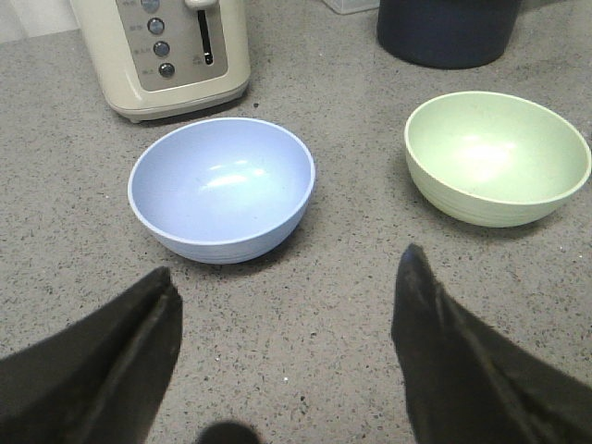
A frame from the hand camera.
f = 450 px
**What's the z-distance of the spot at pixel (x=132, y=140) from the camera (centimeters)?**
45.2 centimeters.

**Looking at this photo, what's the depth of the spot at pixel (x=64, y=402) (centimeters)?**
6.6 centimeters.

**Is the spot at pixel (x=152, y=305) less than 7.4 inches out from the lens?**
Yes.

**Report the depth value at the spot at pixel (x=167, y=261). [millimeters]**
349 millimeters.

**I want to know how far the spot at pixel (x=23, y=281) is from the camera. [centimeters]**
33.8 centimeters.

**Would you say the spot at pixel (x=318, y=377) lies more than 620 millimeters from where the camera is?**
No.

